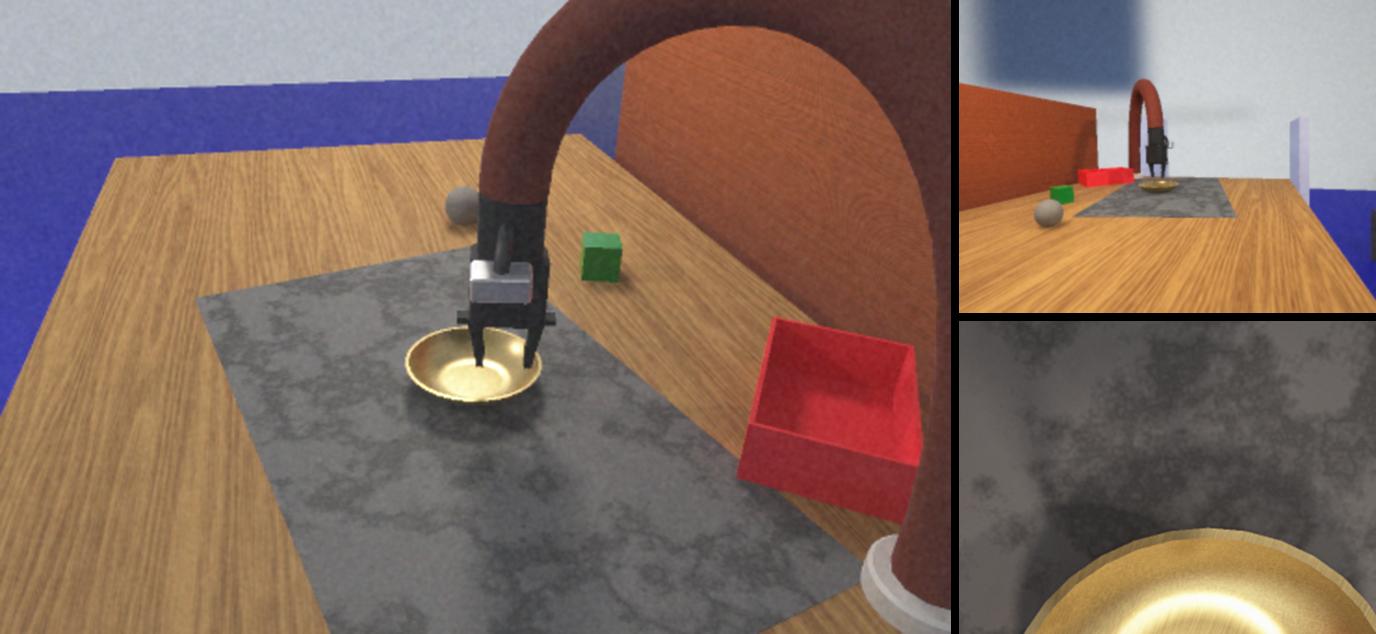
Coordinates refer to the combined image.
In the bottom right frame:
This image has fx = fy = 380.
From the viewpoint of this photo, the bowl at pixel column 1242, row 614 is 14.2 cm away.
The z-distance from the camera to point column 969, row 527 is 14.0 cm.
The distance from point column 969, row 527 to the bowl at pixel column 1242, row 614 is 11.0 cm.
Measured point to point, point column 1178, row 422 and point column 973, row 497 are 8.3 cm apart.
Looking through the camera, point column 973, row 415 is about 14.1 cm away.
